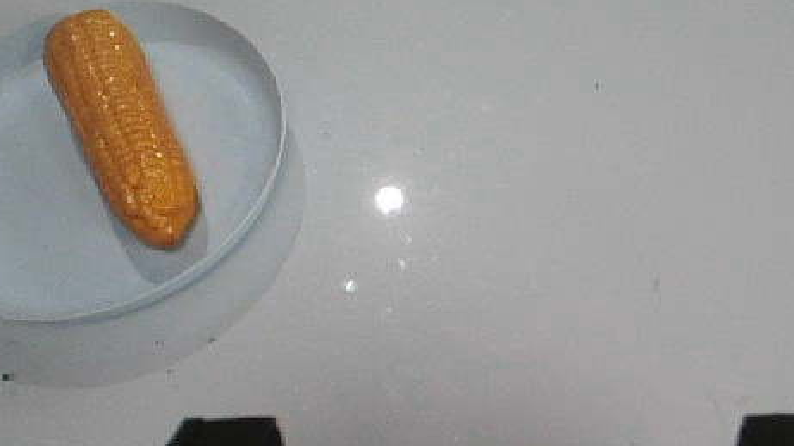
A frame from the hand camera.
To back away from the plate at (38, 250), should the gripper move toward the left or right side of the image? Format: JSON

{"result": "right"}

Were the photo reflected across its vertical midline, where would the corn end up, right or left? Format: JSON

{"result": "right"}

